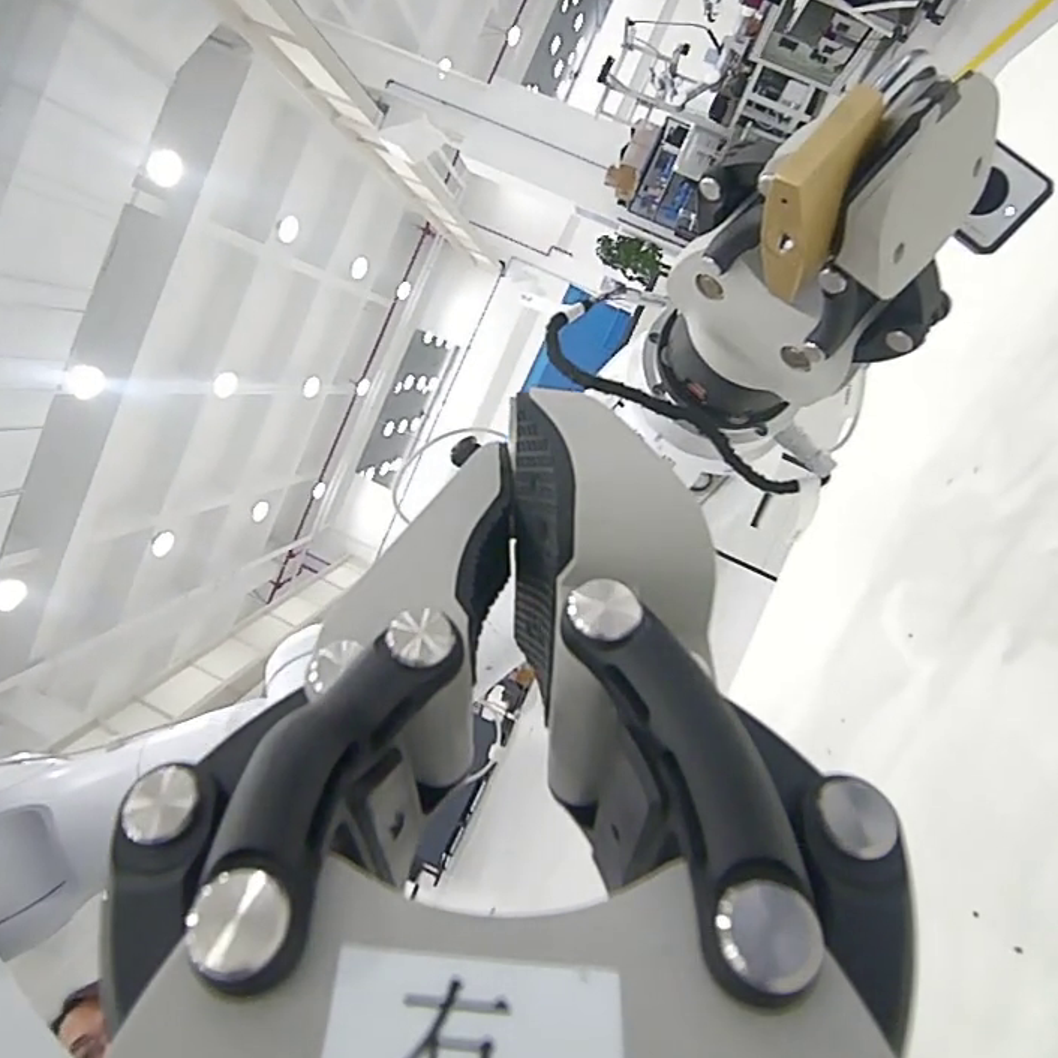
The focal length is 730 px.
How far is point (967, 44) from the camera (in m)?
2.966
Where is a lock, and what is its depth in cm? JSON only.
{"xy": [815, 191], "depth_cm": 16.6}
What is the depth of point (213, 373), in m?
5.074
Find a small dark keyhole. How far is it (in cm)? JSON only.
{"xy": [784, 240], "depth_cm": 18.0}
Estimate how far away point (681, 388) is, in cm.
31.3
